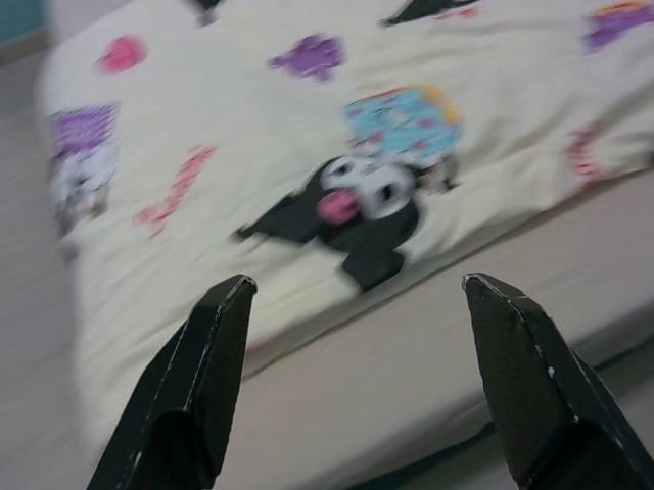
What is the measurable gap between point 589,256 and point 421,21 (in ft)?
1.29

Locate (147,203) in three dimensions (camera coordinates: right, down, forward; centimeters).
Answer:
(-21.5, -4.8, 49.4)

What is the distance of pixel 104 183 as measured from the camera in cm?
52.1

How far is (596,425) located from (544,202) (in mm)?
445

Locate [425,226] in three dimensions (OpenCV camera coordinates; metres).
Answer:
(0.100, -0.020, 0.444)

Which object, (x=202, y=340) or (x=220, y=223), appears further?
(x=220, y=223)

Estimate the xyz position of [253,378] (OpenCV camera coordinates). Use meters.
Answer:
(-0.078, 0.135, 0.427)

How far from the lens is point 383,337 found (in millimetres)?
436

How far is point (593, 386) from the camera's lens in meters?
0.07

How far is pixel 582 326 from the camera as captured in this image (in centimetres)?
42.8

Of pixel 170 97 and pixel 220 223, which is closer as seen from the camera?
pixel 220 223

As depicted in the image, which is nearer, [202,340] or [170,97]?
[202,340]

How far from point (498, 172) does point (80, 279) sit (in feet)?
1.59

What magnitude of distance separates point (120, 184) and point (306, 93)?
26.1 centimetres

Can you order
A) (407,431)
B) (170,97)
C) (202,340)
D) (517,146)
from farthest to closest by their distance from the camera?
(170,97), (517,146), (407,431), (202,340)

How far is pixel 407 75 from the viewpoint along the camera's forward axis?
0.55 meters

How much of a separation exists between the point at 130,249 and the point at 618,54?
611mm

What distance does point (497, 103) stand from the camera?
49.5cm

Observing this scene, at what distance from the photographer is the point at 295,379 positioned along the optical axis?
0.42 metres

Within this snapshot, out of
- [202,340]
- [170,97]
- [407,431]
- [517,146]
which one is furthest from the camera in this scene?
[170,97]

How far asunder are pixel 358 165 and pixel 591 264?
273 millimetres

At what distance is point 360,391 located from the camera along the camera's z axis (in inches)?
16.47

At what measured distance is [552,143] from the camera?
1.551 ft
